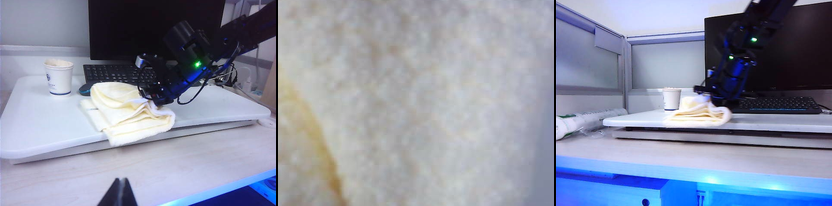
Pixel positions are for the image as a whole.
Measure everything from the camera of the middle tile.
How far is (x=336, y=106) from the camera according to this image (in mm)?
88

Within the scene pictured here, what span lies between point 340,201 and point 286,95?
25 millimetres

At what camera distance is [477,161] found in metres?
0.096

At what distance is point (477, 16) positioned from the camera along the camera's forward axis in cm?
10.2

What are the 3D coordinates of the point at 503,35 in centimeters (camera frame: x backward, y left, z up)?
(-10.1, -1.9, 1.5)

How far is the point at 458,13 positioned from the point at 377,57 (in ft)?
0.074

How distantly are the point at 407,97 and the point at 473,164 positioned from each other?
0.069 feet

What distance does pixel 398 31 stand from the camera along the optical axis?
95mm

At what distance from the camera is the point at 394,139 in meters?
0.091

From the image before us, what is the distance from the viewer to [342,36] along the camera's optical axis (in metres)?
0.089

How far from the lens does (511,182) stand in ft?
0.314

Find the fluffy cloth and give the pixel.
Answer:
(339, 105)

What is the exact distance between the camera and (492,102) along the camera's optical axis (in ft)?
0.321

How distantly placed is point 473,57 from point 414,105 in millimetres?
18

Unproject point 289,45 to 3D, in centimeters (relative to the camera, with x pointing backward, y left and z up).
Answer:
(-8.7, 2.6, 1.2)
